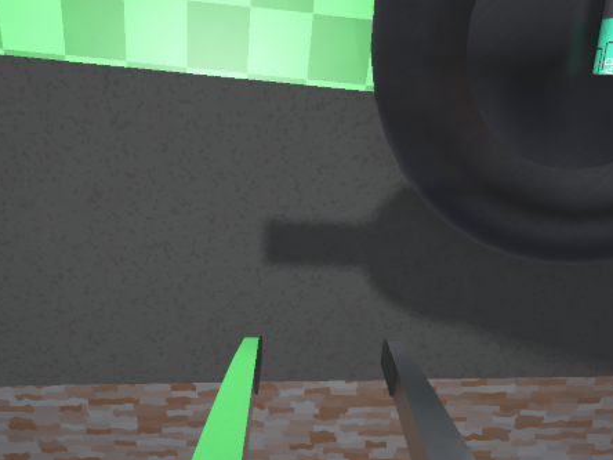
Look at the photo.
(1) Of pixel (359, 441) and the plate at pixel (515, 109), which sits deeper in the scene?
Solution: pixel (359, 441)
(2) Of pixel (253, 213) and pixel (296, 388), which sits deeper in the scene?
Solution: pixel (296, 388)
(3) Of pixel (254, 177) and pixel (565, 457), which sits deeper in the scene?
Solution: pixel (565, 457)
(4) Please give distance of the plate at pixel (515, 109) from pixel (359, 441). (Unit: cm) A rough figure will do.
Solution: 114 centimetres
